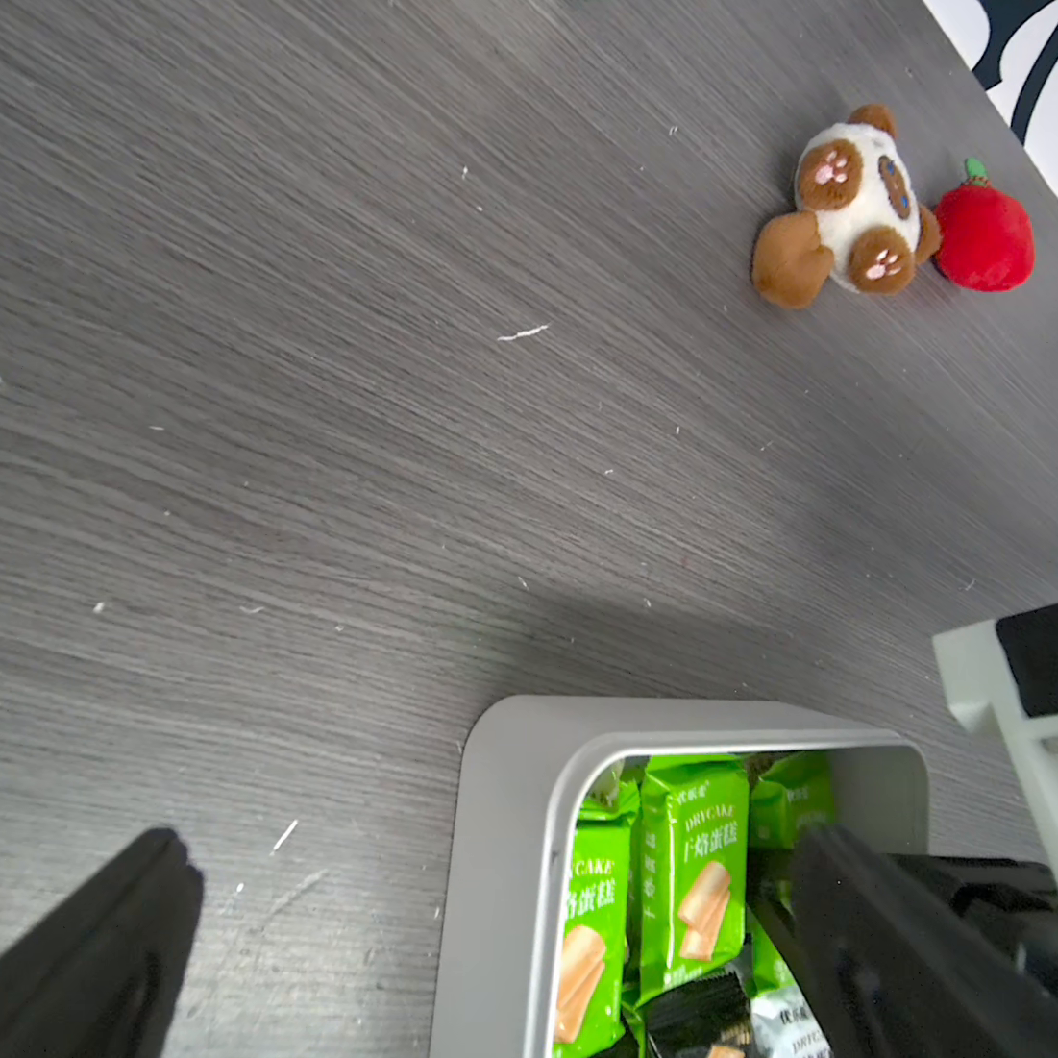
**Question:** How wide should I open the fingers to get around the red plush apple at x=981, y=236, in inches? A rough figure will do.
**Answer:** 3 inches

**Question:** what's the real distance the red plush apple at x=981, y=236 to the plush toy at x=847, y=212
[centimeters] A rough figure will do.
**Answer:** 14 centimeters

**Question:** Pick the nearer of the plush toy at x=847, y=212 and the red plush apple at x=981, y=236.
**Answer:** the plush toy

